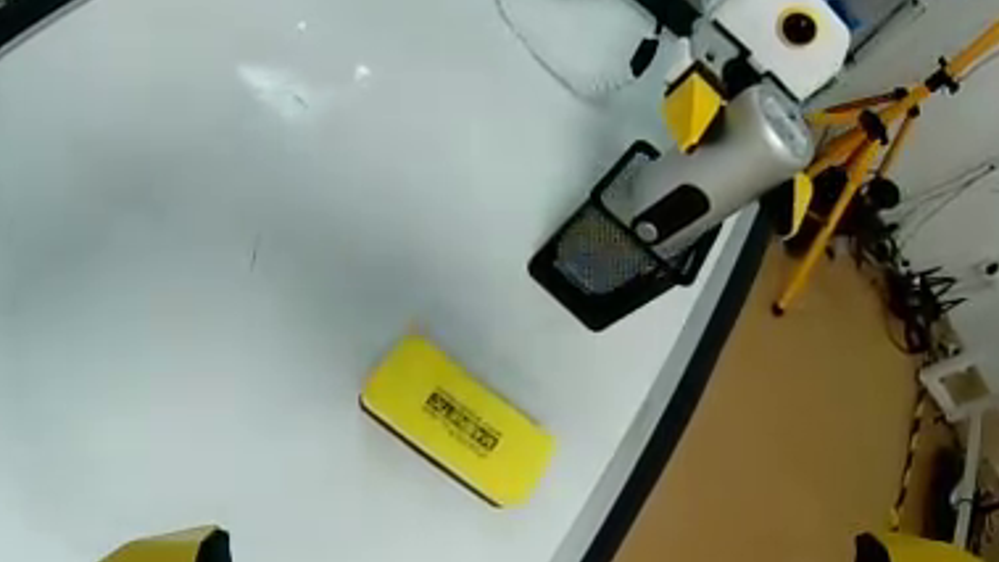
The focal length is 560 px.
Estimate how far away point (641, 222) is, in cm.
31.0
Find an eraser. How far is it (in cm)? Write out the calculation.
Location: (457, 420)
Edges: (377, 362), (539, 484)
Apparent span = sqrt((539 - 377)^2 + (484 - 362)^2) = 203 px
Actual span ≈ 11.3 cm
Depth = focal length * actual span / apparent span = 560 * 11.3 / 203 = 31.2 cm
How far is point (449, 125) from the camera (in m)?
0.408
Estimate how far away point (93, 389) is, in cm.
23.0
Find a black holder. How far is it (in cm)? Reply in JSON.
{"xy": [612, 249], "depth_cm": 32.9}
